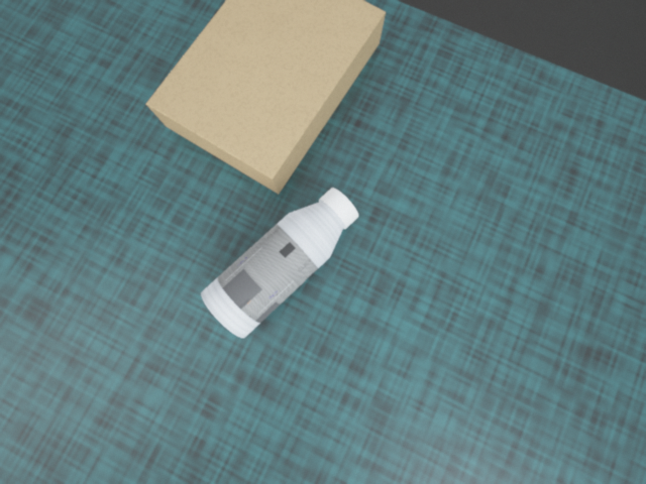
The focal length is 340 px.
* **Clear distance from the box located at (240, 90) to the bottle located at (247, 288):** 2.6 cm
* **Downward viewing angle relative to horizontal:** 80°
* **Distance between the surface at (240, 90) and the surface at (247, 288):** 15.5 cm
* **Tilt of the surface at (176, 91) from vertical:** 90°
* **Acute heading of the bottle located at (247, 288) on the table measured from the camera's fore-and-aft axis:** 49°
